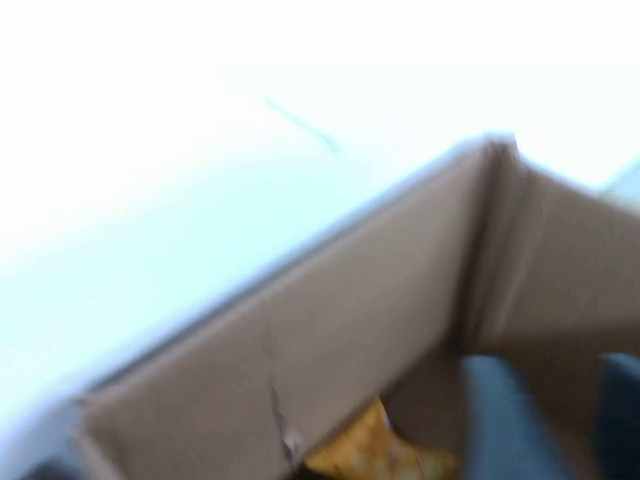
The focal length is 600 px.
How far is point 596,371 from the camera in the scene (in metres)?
0.364

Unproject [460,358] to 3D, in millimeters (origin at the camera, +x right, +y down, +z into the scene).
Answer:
(104, 80, 436)

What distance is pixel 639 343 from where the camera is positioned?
33.7cm

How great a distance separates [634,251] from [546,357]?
102 mm

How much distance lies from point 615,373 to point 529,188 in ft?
0.846

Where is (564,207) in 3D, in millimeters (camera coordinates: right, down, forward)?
(137, -22, 336)

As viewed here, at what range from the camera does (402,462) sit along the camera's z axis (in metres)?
0.373

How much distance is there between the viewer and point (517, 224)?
0.370 m

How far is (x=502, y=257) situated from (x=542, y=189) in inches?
2.31

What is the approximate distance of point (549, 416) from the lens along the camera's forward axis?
408 mm

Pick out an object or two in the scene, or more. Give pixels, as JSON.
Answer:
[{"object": "small orange snack", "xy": [372, 457]}]

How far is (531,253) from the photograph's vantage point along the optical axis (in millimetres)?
368

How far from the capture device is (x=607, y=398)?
11.0 cm

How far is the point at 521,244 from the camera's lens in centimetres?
37.2
